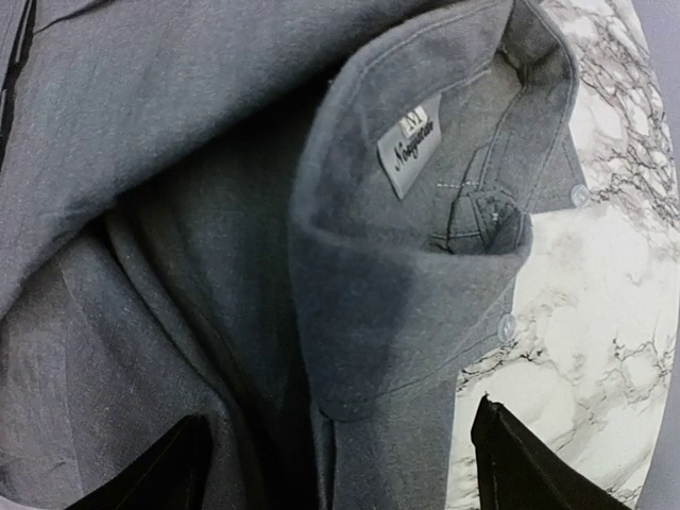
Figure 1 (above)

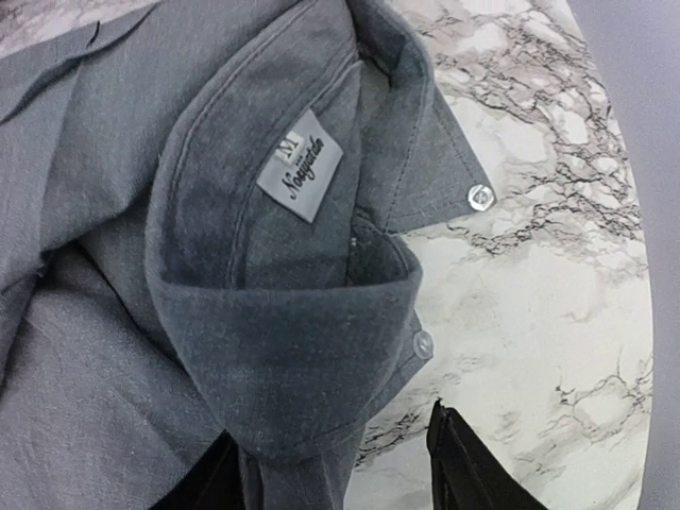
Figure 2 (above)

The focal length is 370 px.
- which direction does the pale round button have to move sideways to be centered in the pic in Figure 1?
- left
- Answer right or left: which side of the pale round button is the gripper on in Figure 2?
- left
